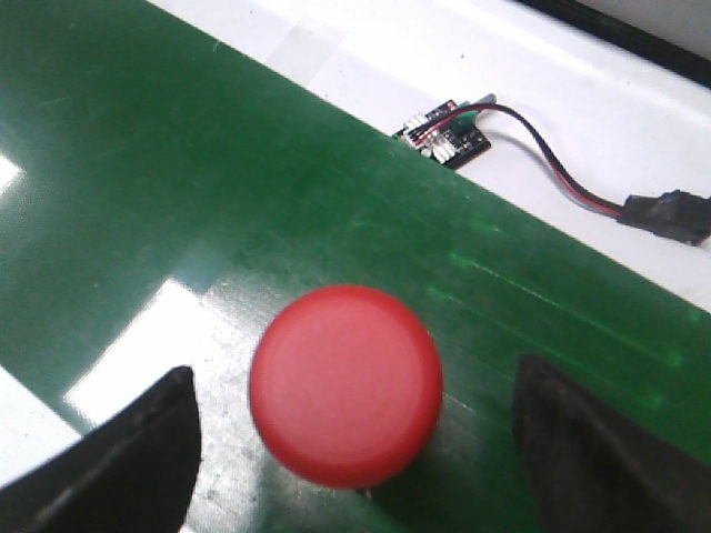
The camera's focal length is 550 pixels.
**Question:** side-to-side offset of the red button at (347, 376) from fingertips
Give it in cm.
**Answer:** 0.4 cm left

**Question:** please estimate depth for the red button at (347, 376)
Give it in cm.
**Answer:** 11.0 cm

